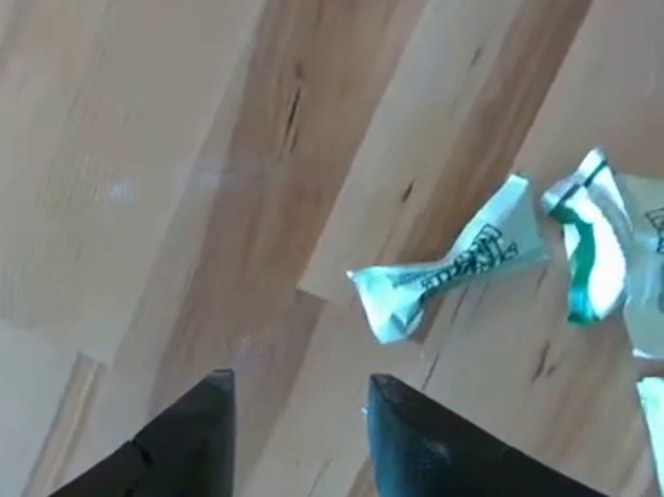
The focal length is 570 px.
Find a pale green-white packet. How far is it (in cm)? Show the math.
Location: (499, 242)
Edge pixels: (364, 309), (534, 214)
Apparent span = sqrt((534 - 364)**2 + (309 - 214)**2) = 195 px
Real span ~ 5.6 cm
Distance from the camera = focal length * real span / apparent span = 570 * 5.6 / 195 = 16.4 cm
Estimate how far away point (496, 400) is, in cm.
17.8
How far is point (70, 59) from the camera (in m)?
0.168
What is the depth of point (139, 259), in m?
0.176
